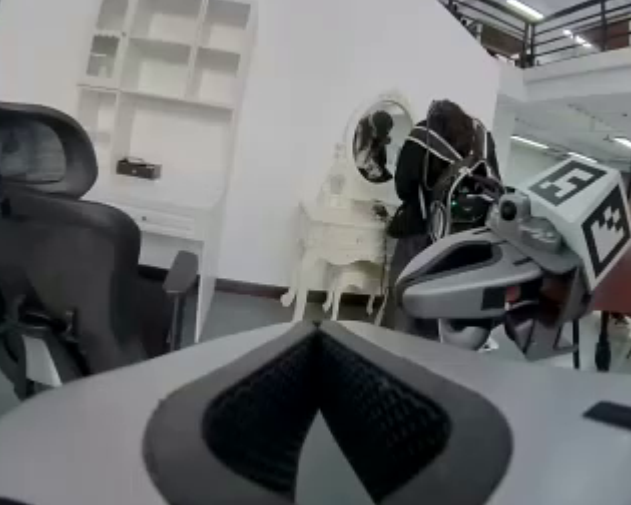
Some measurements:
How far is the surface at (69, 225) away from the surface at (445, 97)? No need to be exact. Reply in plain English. It comes to 2.2 meters.
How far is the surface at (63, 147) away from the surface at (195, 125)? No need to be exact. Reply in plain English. It comes to 1.5 meters.
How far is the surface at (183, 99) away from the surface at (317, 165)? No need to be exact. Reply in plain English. It comes to 0.9 meters.
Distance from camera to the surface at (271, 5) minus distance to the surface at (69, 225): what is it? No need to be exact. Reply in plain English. Roughly 1.0 meters farther from the camera.
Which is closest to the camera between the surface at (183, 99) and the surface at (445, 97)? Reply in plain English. The surface at (183, 99) sits closer.
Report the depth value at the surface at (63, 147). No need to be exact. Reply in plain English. Its depth is about 0.4 meters.
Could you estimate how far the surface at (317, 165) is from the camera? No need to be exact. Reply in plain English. Somewhere near 1.9 meters.
